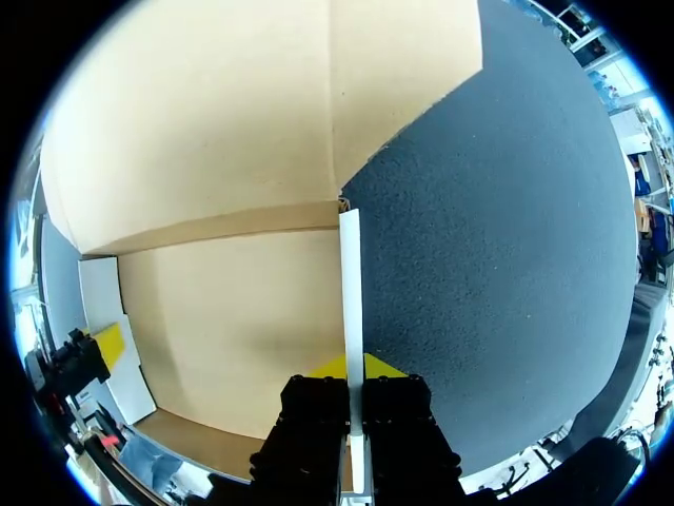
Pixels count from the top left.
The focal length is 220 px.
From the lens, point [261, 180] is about 9.2 centimeters away.
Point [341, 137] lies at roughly 9.0 centimeters from the camera.
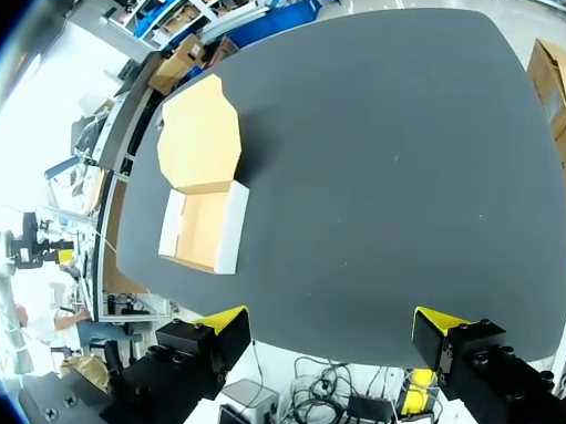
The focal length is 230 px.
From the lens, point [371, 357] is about 22.9 centimeters away.
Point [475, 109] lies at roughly 22.2 centimeters from the camera.
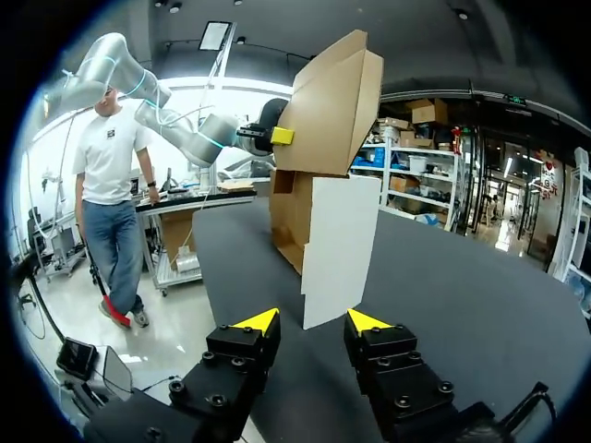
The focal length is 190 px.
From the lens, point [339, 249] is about 16.2 centimeters away.
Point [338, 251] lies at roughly 16.2 centimeters from the camera.
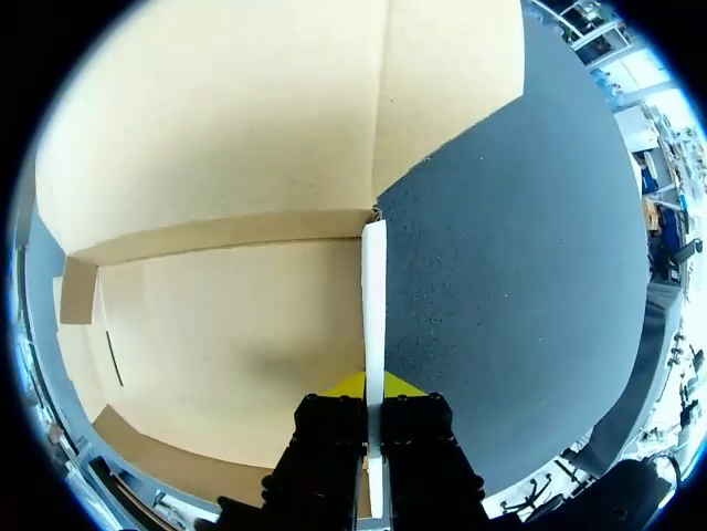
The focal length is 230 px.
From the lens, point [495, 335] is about 11.1 centimeters away.
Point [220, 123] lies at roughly 7.2 centimeters from the camera.
